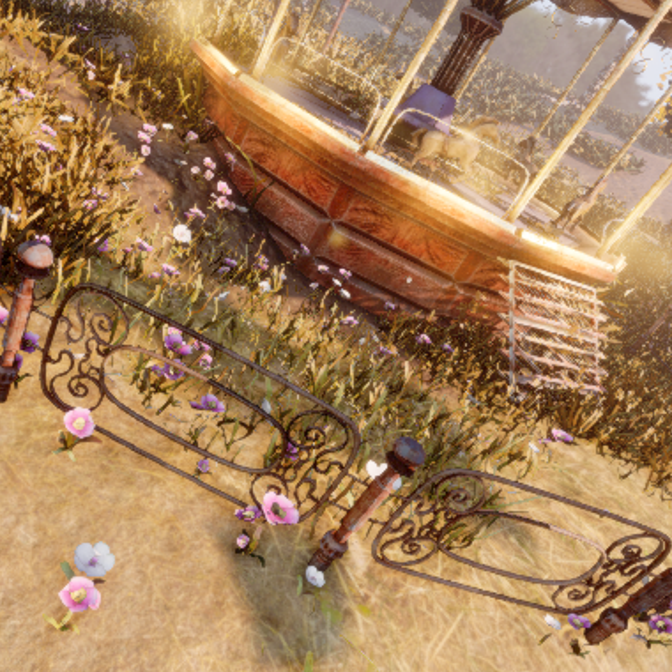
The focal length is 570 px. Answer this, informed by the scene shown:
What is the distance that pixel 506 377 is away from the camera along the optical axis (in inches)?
280

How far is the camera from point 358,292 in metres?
7.82

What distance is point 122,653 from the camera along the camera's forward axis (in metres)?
2.21

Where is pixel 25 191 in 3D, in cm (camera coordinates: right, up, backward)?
(-260, 121, -440)

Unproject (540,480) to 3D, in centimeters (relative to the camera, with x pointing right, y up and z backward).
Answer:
(191, -139, -581)

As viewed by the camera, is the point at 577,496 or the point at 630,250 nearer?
the point at 577,496

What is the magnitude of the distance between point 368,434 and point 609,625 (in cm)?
196

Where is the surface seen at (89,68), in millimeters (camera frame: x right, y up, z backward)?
(-3294, 3563, -7166)

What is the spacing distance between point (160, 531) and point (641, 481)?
5766 millimetres

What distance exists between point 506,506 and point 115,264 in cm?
389

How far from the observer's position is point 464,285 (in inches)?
312

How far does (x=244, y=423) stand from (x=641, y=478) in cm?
509

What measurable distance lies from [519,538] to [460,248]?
4.02 m

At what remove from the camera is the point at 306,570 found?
2.82m

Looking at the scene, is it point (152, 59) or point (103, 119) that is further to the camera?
point (152, 59)

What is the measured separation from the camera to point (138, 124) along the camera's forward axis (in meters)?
7.45

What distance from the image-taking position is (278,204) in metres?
7.67

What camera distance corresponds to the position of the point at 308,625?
2.82 m

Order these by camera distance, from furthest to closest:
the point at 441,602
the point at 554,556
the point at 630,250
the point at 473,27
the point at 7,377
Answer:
the point at 630,250
the point at 473,27
the point at 554,556
the point at 441,602
the point at 7,377

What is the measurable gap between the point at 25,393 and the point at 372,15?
58.7m

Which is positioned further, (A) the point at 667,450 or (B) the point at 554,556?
(A) the point at 667,450

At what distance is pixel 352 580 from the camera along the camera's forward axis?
320 cm

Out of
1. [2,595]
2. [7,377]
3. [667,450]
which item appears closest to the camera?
[2,595]
